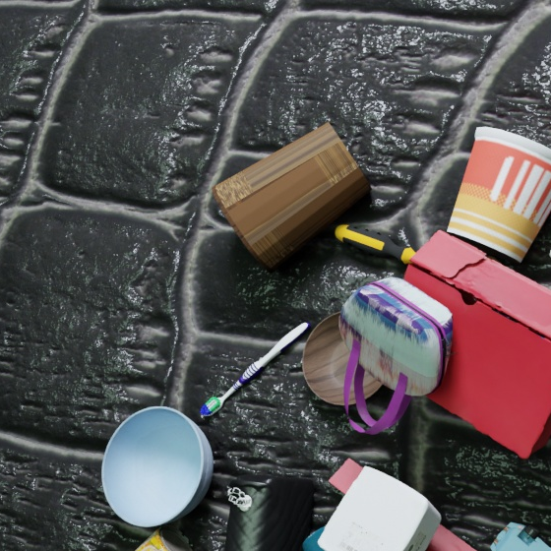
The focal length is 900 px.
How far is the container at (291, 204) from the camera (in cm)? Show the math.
Edge pixels: (235, 232), (349, 153)
True span across the view ≈ 17.7 cm
Apparent span = sqrt((349 - 235)^2 + (232 - 153)^2) = 139 px
Distance from the camera = focal length * true span / apparent span = 900 * 17.7 / 139 = 114.6 cm
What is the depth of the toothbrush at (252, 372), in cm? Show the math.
Edge pixels: (201, 416), (304, 322)
True span across the view ≈ 18.2 cm
Apparent span = sqrt((304 - 201)^2 + (416 - 322)^2) = 139 px
Distance from the camera = focal length * true span / apparent span = 900 * 18.2 / 139 = 117.8 cm
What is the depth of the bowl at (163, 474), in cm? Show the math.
Edge pixels: (157, 406), (157, 526)
True span across the view ≈ 15.5 cm
Apparent span = 526 - 406 = 120 px
Distance from the camera = focal length * true span / apparent span = 900 * 15.5 / 120 = 116.2 cm
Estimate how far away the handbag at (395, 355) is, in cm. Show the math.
Edge pixels: (384, 278), (384, 431)
True span across the view ≈ 16.4 cm
Apparent span = 431 - 278 = 153 px
Distance from the camera = focal length * true span / apparent span = 900 * 16.4 / 153 = 96.5 cm
